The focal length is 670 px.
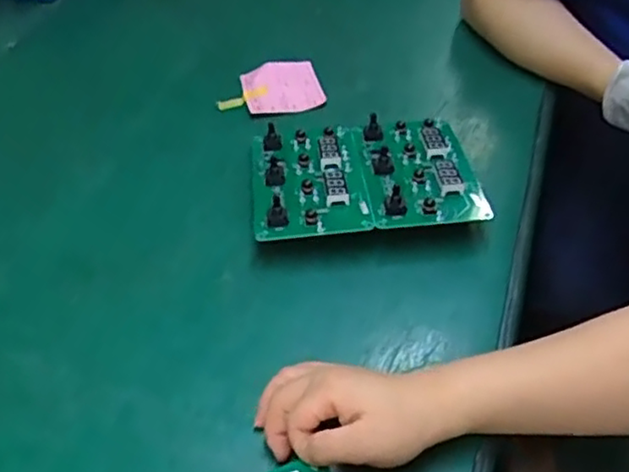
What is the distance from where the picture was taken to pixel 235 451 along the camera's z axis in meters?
0.474

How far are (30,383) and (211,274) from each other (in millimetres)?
164

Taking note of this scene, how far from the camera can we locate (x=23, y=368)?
517 mm

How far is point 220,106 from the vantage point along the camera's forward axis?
0.731 metres

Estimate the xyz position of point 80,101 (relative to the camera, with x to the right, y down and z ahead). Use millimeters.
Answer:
(-261, -150, 748)

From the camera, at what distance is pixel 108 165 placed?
0.670m

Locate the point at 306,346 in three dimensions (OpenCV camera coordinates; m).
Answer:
(-0.006, 0.088, 0.532)

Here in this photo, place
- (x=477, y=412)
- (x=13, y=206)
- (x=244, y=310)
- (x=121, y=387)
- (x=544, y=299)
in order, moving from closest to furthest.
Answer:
(x=477, y=412)
(x=121, y=387)
(x=244, y=310)
(x=13, y=206)
(x=544, y=299)

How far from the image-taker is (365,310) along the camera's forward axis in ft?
1.811

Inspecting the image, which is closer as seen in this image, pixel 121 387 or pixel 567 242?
pixel 121 387

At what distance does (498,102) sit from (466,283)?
254 mm

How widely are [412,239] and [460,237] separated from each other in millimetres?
41

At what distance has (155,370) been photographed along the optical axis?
0.514 meters

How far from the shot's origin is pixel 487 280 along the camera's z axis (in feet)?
1.879

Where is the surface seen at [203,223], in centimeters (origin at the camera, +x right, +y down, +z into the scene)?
(-10.1, -1.1, 60.6)

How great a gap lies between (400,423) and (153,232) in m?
0.298

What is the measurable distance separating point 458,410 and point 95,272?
328mm

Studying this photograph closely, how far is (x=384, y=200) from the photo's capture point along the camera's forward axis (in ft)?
1.909

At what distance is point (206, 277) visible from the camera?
22.56 inches

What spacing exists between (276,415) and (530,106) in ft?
1.463

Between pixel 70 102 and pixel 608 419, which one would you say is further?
pixel 70 102

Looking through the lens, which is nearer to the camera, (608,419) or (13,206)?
(608,419)

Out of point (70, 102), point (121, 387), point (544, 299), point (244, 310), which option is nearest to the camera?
point (121, 387)
